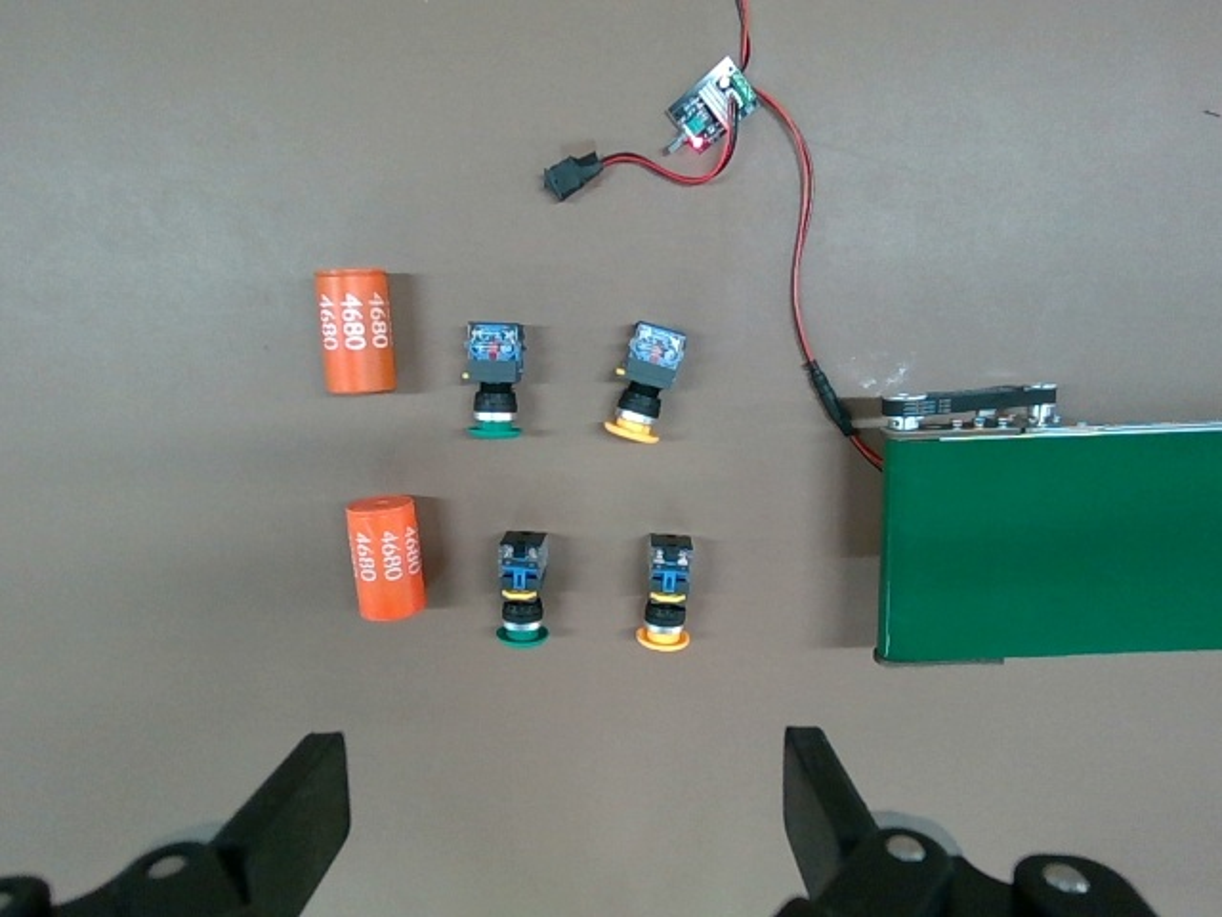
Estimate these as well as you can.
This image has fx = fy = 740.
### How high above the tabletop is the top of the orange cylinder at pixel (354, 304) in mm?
41 millimeters.

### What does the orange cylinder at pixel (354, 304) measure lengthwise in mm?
78 millimeters.

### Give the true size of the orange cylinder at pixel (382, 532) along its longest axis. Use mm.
85 millimeters.

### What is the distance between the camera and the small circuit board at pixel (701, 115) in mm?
476 millimeters.

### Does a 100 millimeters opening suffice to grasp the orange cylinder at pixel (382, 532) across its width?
Yep.

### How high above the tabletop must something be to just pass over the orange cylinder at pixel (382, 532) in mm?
43 millimeters.

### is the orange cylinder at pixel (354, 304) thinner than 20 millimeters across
Nope.

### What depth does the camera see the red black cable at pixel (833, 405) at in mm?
517 millimeters.

